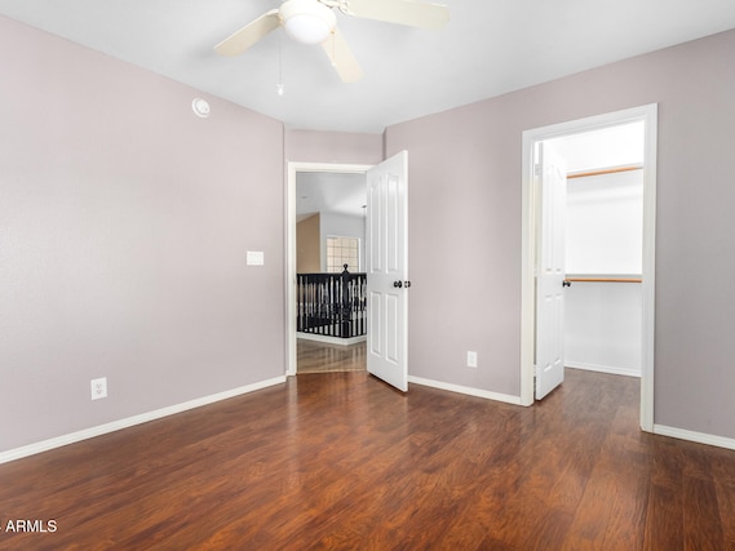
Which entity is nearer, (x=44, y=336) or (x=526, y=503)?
(x=526, y=503)

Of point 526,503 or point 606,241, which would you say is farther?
point 606,241

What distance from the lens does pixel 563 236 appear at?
343 cm

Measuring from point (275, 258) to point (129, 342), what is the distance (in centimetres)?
136

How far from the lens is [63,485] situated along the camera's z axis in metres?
1.88

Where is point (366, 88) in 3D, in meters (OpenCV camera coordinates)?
(-0.01, -1.42, 2.91)

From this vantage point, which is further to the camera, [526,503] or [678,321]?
[678,321]

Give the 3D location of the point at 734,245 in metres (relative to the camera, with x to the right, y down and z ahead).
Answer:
(2.12, -0.17, 2.15)

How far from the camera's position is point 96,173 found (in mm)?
2476

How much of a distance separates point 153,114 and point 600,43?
9.72ft

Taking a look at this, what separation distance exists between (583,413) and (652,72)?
233cm

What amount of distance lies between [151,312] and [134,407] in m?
0.64

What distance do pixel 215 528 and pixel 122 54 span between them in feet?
9.12

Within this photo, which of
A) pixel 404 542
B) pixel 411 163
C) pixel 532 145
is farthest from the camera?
pixel 411 163

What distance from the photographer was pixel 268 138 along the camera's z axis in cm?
352

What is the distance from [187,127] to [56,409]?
2.06m

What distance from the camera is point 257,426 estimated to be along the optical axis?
8.44 ft

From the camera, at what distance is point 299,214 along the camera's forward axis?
999 cm

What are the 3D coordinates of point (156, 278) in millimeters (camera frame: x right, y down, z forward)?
(-1492, 18, 2773)

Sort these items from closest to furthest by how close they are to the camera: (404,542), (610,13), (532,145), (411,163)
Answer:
(404,542) < (610,13) < (532,145) < (411,163)

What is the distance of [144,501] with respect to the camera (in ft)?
5.71

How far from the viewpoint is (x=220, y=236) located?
3160 millimetres

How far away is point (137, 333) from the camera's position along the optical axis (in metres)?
2.67
